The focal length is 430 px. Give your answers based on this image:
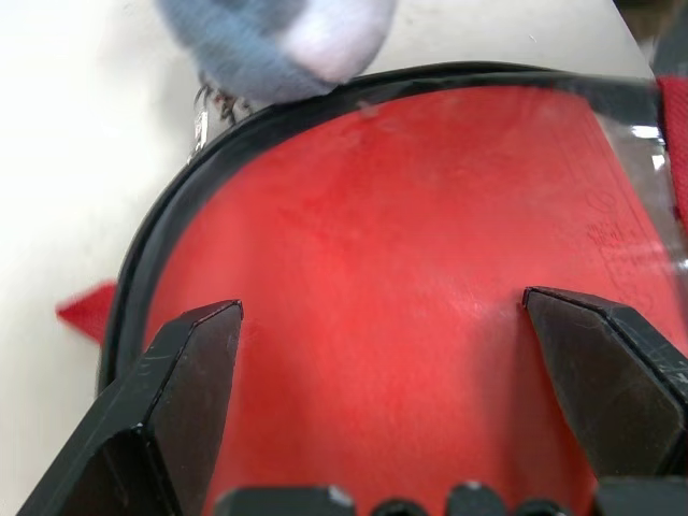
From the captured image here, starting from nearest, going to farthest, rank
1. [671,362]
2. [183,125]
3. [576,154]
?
[671,362] → [576,154] → [183,125]

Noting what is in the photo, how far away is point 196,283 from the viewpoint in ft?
0.38

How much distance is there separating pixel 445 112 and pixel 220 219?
0.08 metres

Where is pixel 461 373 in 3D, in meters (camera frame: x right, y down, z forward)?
(0.028, 0.027, 0.101)

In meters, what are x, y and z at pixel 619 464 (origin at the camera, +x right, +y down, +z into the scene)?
(0.047, 0.035, 0.071)

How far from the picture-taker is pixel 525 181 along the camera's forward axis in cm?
12.1

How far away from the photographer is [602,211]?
114mm

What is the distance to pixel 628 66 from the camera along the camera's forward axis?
0.510ft

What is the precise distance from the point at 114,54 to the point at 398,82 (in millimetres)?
133

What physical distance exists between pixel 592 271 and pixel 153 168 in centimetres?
15.0

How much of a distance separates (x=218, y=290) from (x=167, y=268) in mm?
17

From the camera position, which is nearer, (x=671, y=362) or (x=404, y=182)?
(x=671, y=362)

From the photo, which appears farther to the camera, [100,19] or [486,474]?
[100,19]

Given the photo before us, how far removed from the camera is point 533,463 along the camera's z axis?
9.1cm

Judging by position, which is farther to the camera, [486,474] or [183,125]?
[183,125]

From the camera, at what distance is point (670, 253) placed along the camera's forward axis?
0.352 feet

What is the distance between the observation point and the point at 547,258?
0.11 m

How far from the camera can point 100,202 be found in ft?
0.50

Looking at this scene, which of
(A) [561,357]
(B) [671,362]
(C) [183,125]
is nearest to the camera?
(B) [671,362]

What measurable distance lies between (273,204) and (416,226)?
0.04 metres

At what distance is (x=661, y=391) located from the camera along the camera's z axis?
2.44 inches

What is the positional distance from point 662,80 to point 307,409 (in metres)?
0.16

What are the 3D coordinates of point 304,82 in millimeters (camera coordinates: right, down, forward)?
(-12, -57, 135)
